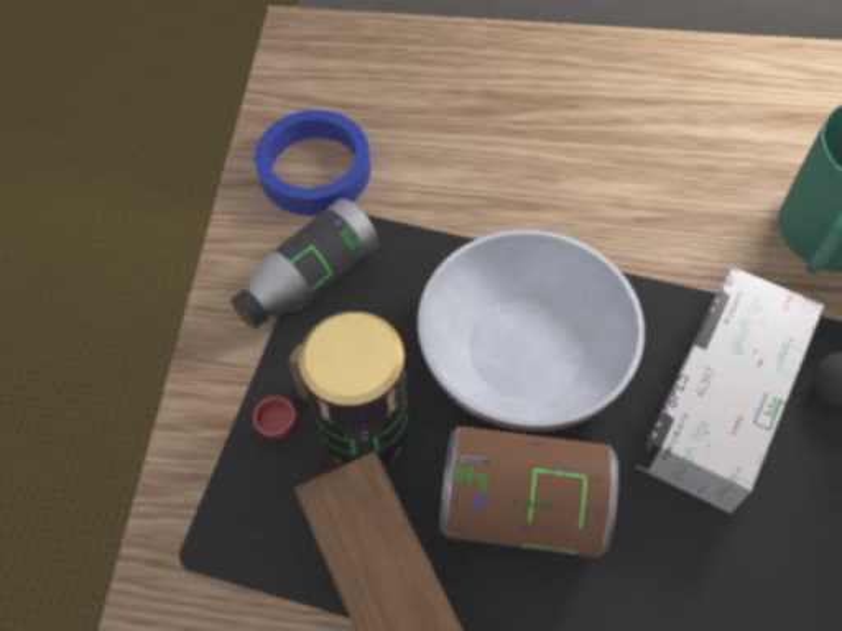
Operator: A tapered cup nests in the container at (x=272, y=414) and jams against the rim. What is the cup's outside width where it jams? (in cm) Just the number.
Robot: 2.6
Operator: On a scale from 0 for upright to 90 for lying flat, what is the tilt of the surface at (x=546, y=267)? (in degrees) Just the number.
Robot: 47
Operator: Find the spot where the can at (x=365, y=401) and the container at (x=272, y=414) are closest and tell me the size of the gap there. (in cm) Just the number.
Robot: 1.8
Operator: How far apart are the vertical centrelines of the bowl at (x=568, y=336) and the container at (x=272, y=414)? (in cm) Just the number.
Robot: 19.9
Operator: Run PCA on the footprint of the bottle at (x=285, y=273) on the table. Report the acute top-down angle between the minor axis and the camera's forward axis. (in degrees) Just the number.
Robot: 45
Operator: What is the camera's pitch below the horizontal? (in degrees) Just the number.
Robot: 60
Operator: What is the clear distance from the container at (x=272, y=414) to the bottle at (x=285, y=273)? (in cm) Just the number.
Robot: 5.7
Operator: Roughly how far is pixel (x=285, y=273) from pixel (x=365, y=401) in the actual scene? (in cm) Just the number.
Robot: 17.1
